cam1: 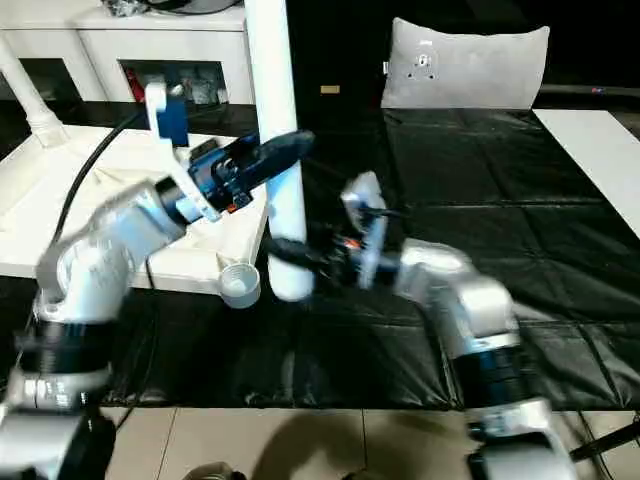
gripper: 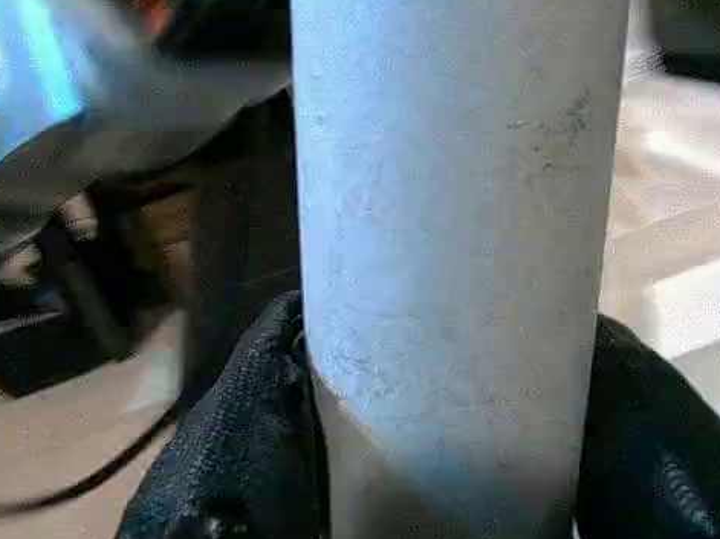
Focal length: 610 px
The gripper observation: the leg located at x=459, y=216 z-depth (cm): 6.6
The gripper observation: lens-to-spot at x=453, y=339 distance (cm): 6.9
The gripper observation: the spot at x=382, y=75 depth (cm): 6.5
